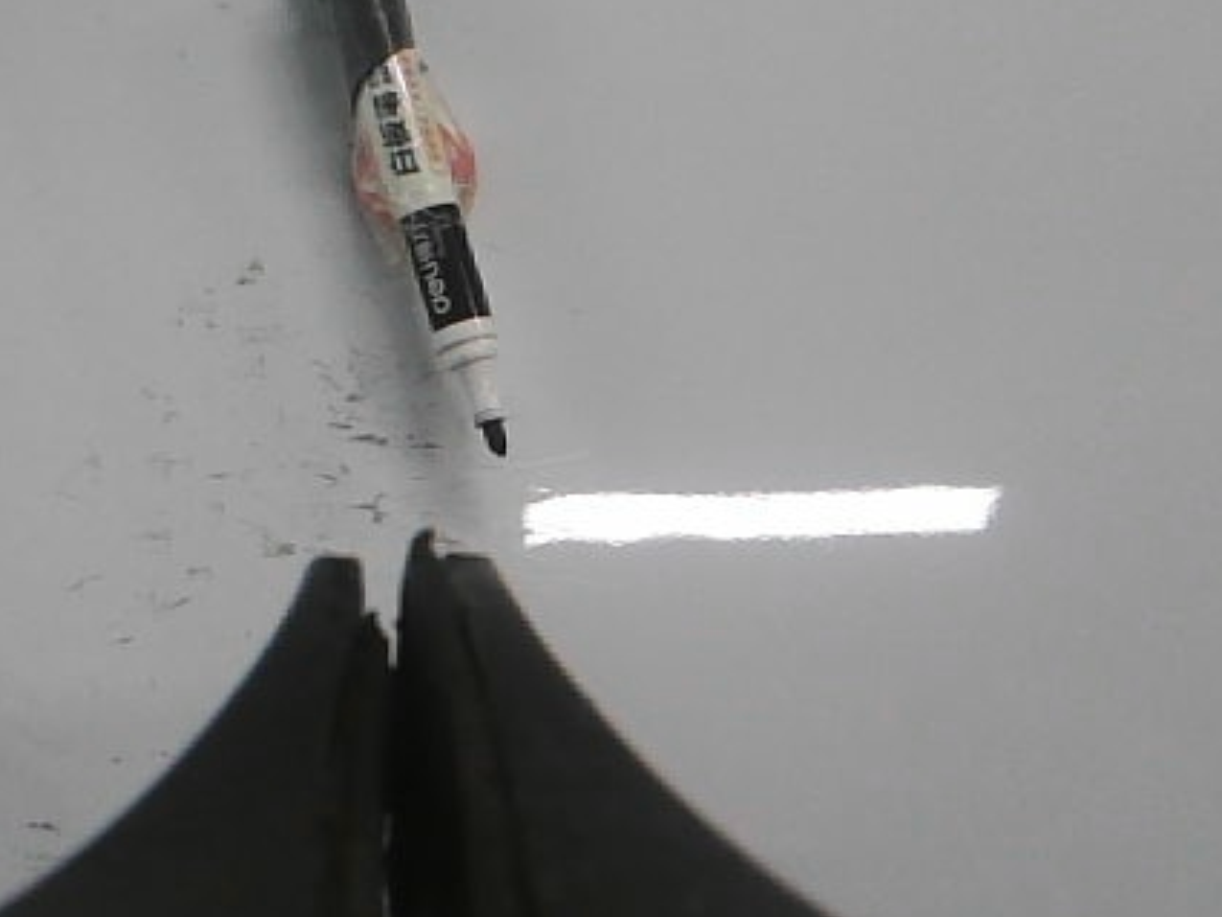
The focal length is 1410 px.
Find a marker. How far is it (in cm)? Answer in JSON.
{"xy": [415, 156], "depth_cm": 32.4}
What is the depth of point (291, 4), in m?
0.359
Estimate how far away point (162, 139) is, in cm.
35.4
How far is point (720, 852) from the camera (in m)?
0.077
